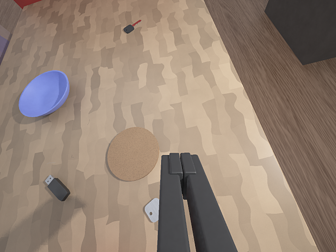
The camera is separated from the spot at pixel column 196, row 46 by 29.2 centimetres.
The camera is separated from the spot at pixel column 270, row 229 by 16.7 centimetres.
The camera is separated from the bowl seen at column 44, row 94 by 31.4 centimetres.
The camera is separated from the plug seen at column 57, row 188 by 22.5 centimetres.
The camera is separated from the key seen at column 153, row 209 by 19.4 centimetres.
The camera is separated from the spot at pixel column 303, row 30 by 104.9 centimetres.
